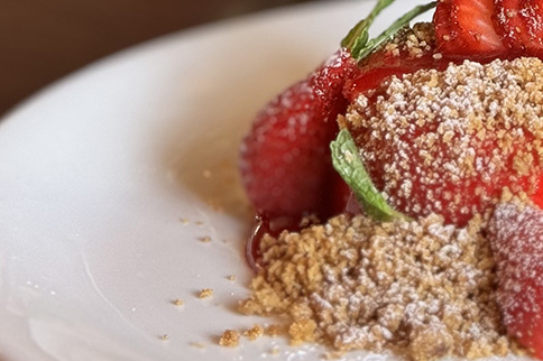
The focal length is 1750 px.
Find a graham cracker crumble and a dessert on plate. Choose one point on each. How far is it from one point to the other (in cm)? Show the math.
Graham cracker crumble: pixel (385, 287), depth ~ 35.0 cm
Dessert on plate: pixel (509, 165), depth ~ 36.3 cm
Gap in the image plane ~ 3.5 cm
Depth gap = 36.3 - 35.0 = 1.3 cm
Straight-line distance = sqrt(gap in the image plane**2 + depth gap**2) = sqrt(3.5**2 + 1.3**2) = 3.7 cm
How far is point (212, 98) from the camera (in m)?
0.46
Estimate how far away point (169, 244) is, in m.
0.39
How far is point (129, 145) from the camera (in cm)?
43.3
